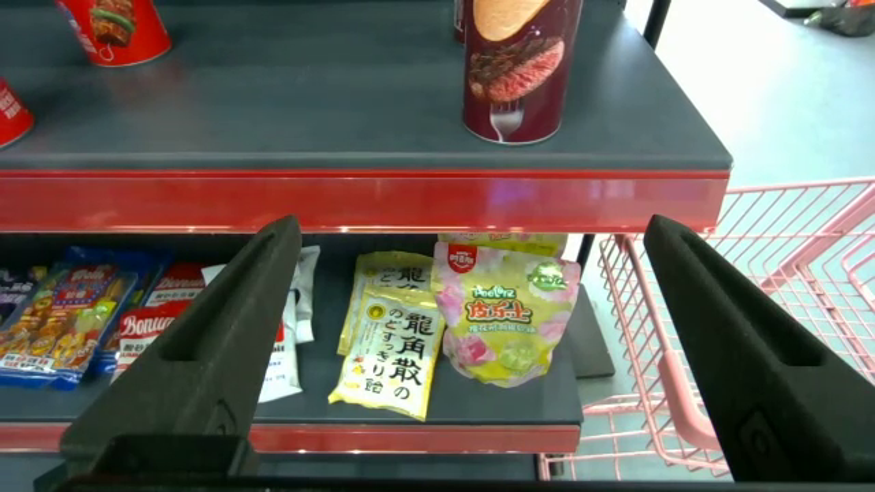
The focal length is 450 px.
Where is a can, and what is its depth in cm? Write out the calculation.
Location: (521, 32)
Endpoints: (465, 71), (568, 72)
Size in the image = sqrt((568 - 465)^2 + (72 - 71)^2) = 103 px
Physical size ≈ 5.8 cm
Distance = focal length * physical size / size in the image = 450 * 5.8 / 103 = 25.3 cm
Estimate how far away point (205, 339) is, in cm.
8.4
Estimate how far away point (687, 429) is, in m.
0.366
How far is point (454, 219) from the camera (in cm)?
28.0
